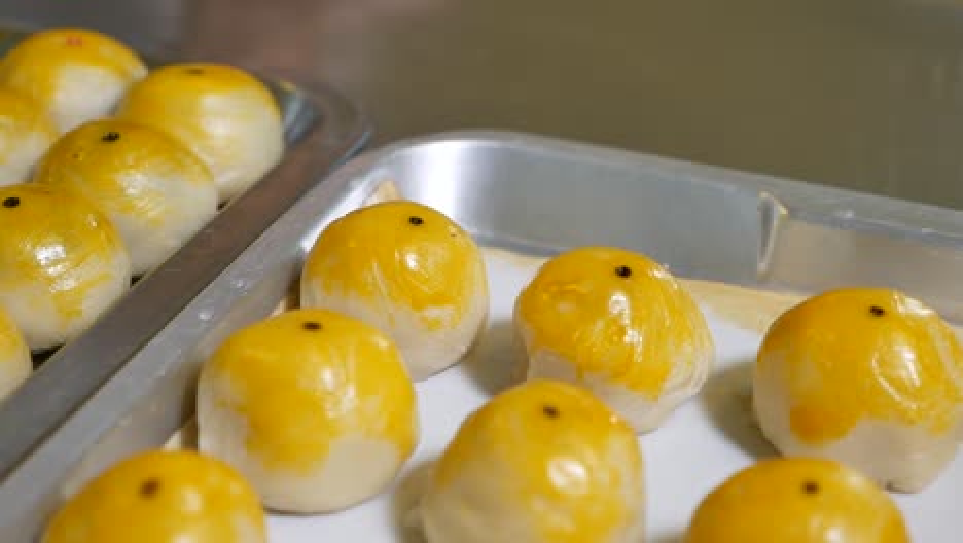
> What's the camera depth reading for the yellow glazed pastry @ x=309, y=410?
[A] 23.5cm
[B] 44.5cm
B
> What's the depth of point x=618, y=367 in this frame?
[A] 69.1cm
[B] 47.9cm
B
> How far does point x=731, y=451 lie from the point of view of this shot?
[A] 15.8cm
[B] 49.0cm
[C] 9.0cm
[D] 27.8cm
B
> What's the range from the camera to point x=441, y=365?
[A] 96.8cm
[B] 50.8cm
B
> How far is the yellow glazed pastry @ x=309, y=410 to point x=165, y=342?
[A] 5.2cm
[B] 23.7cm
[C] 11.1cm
A
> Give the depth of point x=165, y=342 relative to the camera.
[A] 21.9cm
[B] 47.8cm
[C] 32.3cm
B
